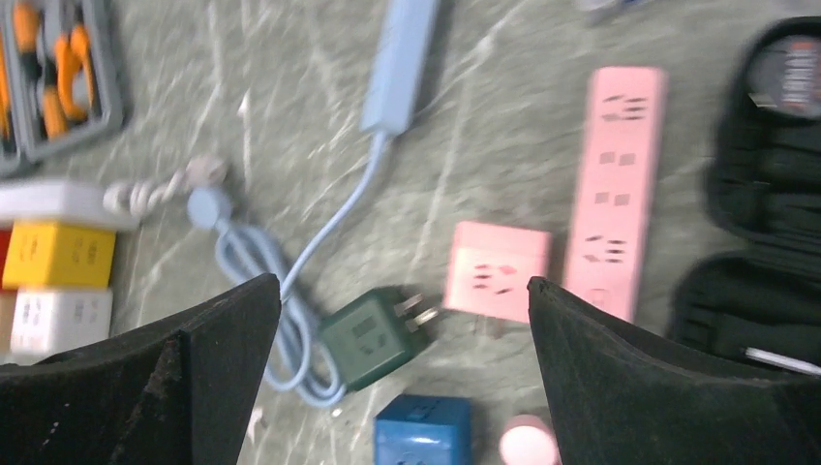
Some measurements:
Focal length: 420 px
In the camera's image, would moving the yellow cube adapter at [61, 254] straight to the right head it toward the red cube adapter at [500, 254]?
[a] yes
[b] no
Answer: a
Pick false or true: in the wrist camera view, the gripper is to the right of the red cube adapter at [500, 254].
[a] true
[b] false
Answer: b
